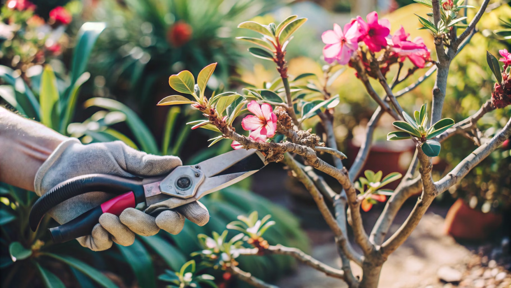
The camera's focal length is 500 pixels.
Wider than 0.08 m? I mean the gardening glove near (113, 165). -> yes
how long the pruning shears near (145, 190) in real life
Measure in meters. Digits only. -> 0.223
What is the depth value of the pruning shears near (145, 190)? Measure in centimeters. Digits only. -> 46.3
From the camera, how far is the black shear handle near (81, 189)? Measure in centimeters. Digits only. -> 44.8
